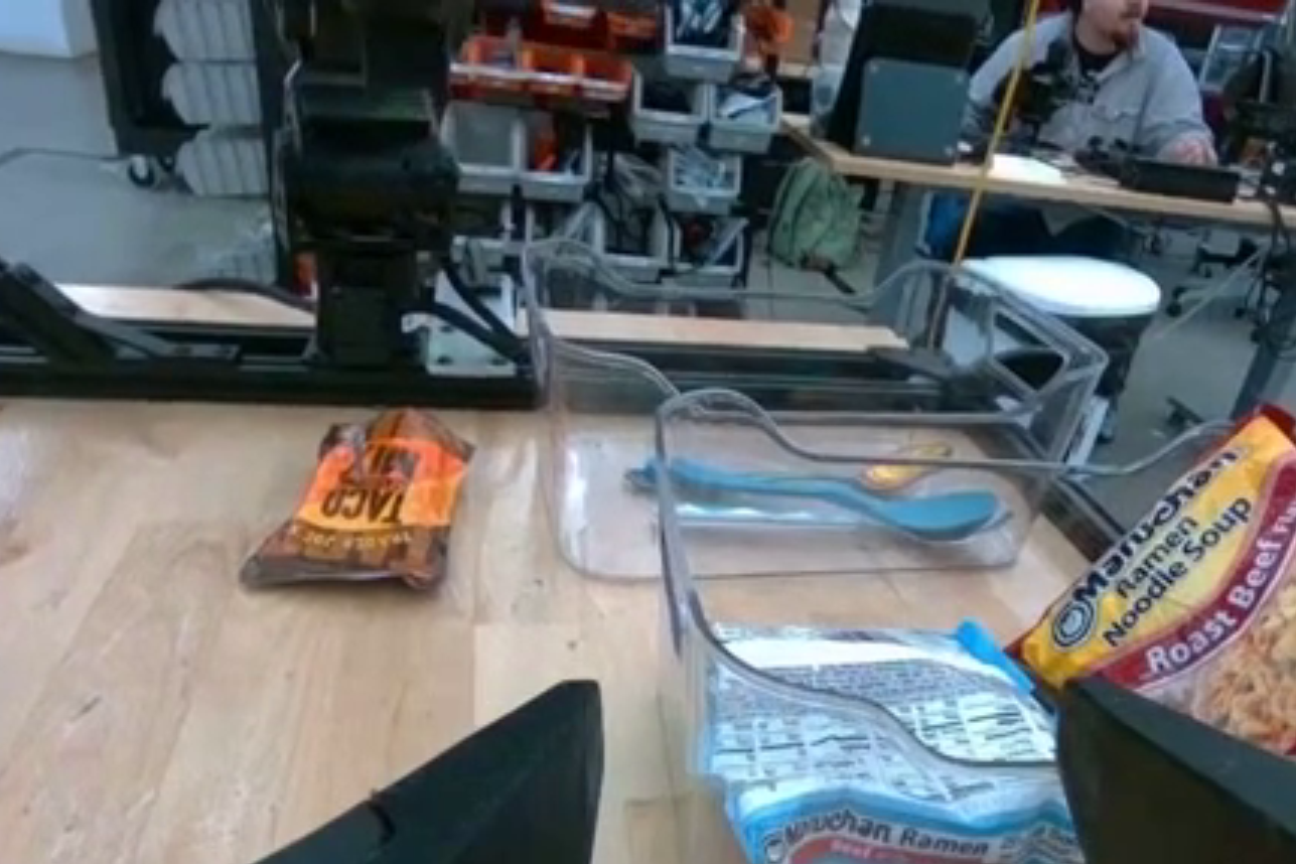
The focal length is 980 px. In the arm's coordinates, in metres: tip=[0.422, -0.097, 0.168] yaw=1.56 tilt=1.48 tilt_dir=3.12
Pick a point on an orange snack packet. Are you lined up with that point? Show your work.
Orange snack packet: at (367, 496)
Spot straight below the gripper: below the image
Error right in the image ~ -0.159 m
Error up in the image ~ 0.305 m
Image right, in the arm's axes = (cos(yaw), sin(yaw)) = (cos(1.56), sin(1.56)) = (0.011, 1.000)
Image up, in the arm's axes = (-sin(yaw), cos(yaw)) = (-1.000, 0.011)
Move = error right * image right + error up * image up = -0.159 * (0.011, 1.000) + 0.305 * (-1.000, 0.011) = (-0.307, -0.156) m
Target = tip + move = (0.422, -0.097) + (-0.307, -0.156) = (0.115, -0.253) m
Length of the move = sqrt((-0.307)**2 + (-0.156)**2) = 0.344 m
Lined up (within 0.02 m)? 0.344 >= 0.02, so no
